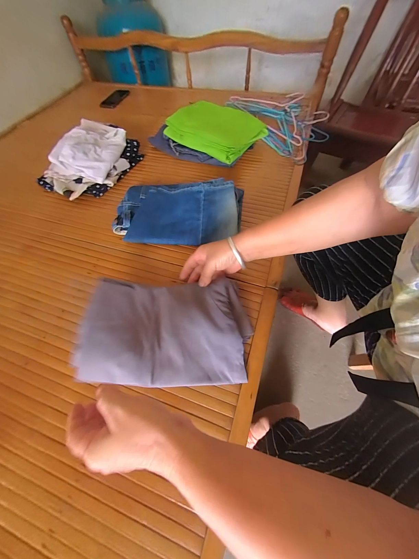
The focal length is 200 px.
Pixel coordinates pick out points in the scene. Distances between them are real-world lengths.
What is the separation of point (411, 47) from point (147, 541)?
63.98 inches

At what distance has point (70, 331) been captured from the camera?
0.397m

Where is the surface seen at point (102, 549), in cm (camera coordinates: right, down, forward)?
(-13.5, 34.2, 25.9)

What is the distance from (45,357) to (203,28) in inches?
78.87

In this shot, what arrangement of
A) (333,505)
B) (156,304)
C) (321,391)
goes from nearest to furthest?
(333,505)
(156,304)
(321,391)

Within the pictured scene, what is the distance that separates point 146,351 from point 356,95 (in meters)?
1.628

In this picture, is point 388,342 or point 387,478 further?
point 388,342

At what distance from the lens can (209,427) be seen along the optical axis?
0.313 m

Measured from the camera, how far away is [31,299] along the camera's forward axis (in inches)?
17.10

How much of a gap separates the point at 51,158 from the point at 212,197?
45.2 centimetres

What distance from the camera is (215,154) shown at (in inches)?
23.54

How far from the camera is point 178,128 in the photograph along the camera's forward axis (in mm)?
640

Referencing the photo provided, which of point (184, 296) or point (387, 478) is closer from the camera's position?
point (387, 478)

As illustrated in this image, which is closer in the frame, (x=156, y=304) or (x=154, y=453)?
(x=154, y=453)

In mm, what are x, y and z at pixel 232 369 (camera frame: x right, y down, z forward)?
(38, 147, 333)

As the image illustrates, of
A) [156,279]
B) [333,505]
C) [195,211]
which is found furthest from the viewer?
[195,211]

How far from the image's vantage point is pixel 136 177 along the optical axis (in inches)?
24.89

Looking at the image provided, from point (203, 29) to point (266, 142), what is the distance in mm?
1339

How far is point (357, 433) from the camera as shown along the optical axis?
0.263m

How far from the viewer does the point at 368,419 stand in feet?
0.902

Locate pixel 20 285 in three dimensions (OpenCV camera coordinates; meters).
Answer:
(-0.419, 0.014, 0.452)

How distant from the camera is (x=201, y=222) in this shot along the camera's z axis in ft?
1.563

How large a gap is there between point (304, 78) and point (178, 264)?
1.380m
